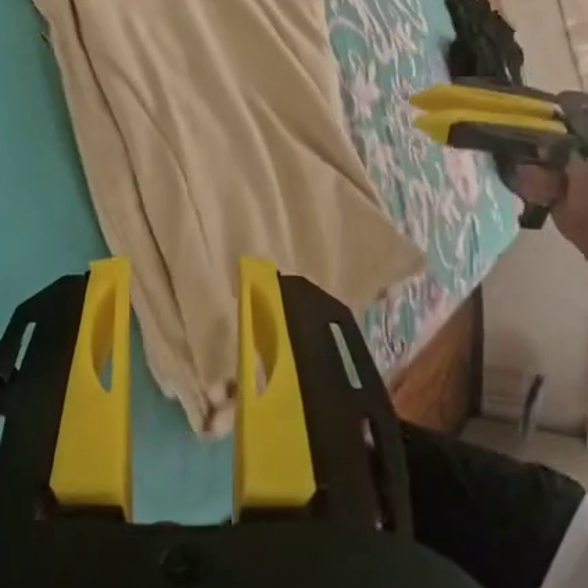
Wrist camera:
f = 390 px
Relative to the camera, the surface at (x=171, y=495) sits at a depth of 21 centimeters.
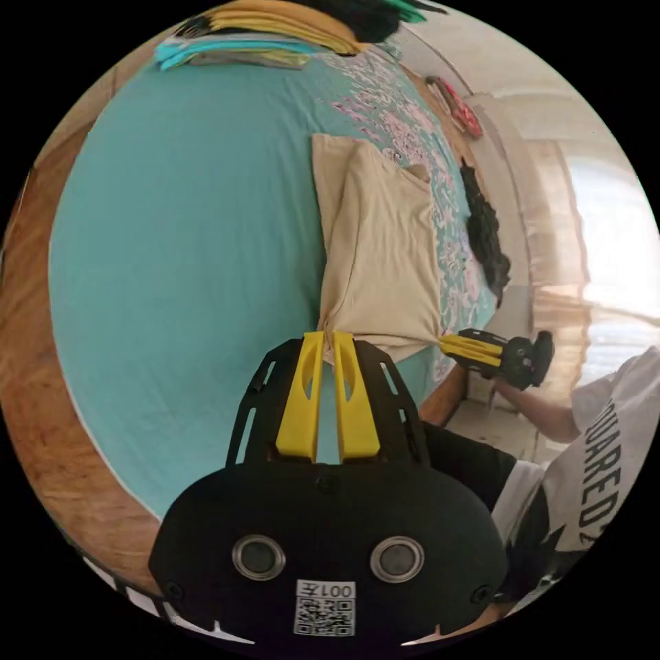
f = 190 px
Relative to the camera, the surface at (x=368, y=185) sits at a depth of 20 centimeters.
